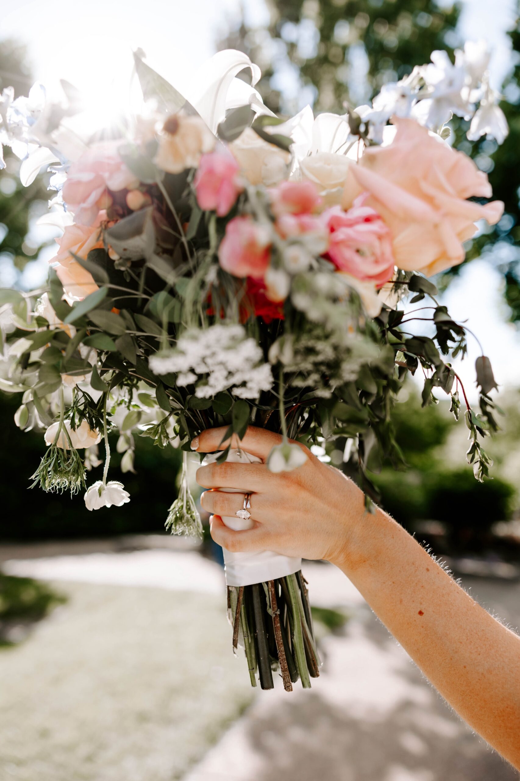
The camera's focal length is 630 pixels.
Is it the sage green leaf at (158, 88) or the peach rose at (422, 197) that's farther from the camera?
the sage green leaf

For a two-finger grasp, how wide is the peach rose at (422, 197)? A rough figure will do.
9 cm

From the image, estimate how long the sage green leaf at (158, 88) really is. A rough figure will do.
6 cm

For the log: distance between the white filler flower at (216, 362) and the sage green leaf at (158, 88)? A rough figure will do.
24 cm

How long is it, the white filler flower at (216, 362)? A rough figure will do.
7 cm

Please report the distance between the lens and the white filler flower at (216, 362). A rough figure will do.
38 cm

